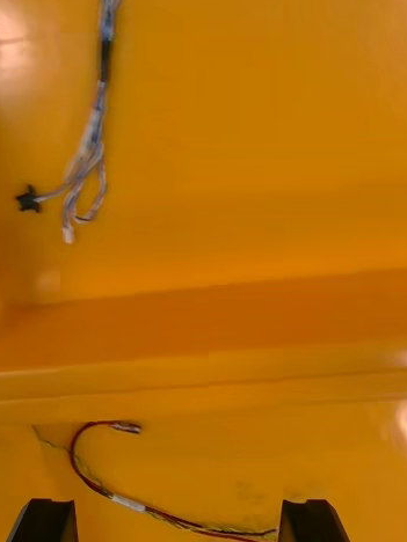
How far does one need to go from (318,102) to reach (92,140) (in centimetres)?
10.8

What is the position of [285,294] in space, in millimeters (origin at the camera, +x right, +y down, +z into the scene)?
(42, 12, 238)

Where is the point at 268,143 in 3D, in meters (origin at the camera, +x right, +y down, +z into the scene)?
(0.031, -0.062, 0.225)

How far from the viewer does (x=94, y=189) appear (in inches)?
9.19

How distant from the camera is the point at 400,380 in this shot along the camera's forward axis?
0.20 m

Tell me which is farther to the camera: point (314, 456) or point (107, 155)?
point (314, 456)

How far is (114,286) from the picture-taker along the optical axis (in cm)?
25.3

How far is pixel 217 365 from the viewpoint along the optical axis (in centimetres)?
19.7

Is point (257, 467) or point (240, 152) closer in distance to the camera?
point (240, 152)

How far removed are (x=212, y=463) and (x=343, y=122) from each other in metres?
0.22

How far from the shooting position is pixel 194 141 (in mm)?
225

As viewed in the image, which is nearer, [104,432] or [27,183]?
[27,183]

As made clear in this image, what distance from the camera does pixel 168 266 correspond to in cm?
24.8

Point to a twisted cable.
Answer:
(91, 141)

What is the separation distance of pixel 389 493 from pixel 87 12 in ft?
1.08

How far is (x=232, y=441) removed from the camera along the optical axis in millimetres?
288

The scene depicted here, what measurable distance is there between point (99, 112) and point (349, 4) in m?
0.12

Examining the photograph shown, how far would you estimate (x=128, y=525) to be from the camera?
316 millimetres
